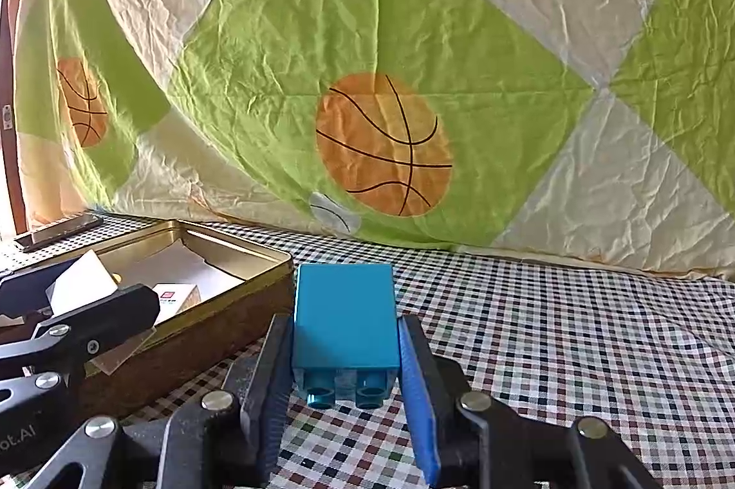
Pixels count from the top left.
How long is the blue toy block at (346,333)? Answer: About 4.4 centimeters.
Planning a pinch grasp on the blue toy block at (346,333): how wide is it? Answer: I'd say 3.0 centimeters.
What depth would a depth sensor at the camera report for the blue toy block at (346,333)? Answer: It's about 11.1 centimeters away.
